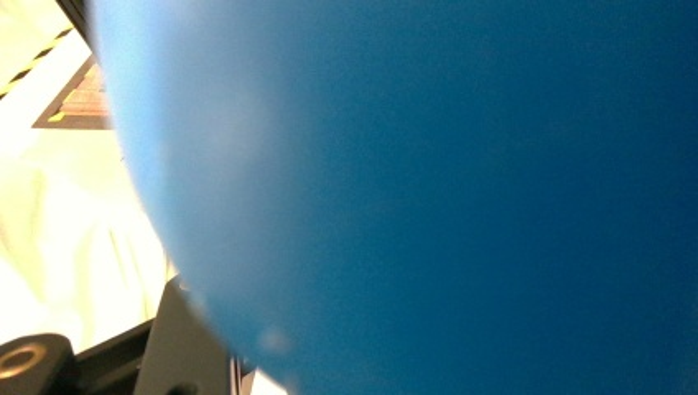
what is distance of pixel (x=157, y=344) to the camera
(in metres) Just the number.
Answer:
0.065
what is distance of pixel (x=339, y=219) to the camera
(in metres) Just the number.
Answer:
0.050
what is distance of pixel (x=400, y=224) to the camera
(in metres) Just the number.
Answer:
0.048
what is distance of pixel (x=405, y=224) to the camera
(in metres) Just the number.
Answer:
0.048
